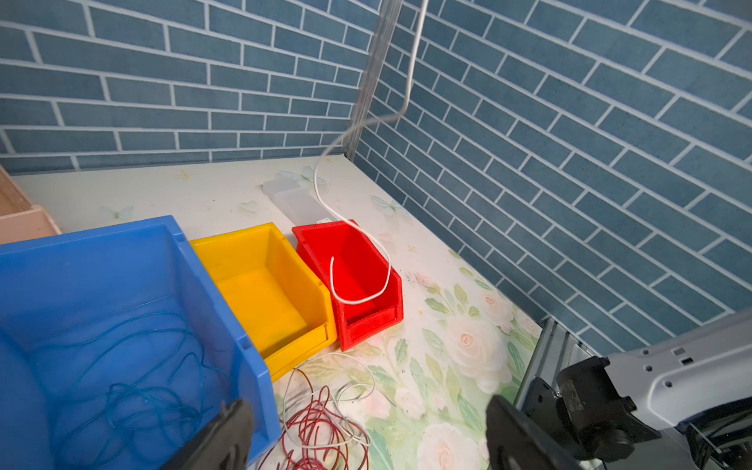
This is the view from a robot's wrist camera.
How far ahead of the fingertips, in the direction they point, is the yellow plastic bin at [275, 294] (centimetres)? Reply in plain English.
Moving straight along its axis, the tool tip reaches the level of the yellow plastic bin at [275, 294] after 26.1 centimetres.
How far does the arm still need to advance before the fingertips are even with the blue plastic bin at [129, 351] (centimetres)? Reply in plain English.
The remaining forward travel before the fingers are even with the blue plastic bin at [129, 351] is 14.5 centimetres.
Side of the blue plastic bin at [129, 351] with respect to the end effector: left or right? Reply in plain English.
Relative to the gripper, the blue plastic bin at [129, 351] is on the left.
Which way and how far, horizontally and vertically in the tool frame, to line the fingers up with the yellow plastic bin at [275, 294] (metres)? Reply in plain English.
The alignment correction needed for the yellow plastic bin at [275, 294] in the gripper frame is 0.137 metres to the left and 0.143 metres down.
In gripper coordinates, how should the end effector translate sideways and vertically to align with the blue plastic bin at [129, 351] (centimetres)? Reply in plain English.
The alignment correction needed for the blue plastic bin at [129, 351] in the tool frame is 25.5 centimetres to the left and 12.8 centimetres down.
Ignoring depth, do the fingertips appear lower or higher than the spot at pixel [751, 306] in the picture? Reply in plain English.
In the picture, the fingertips appear lower than the spot at pixel [751, 306].
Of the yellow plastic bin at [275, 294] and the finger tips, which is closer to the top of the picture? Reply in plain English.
The yellow plastic bin at [275, 294] is closer to the top edge than the finger tips.
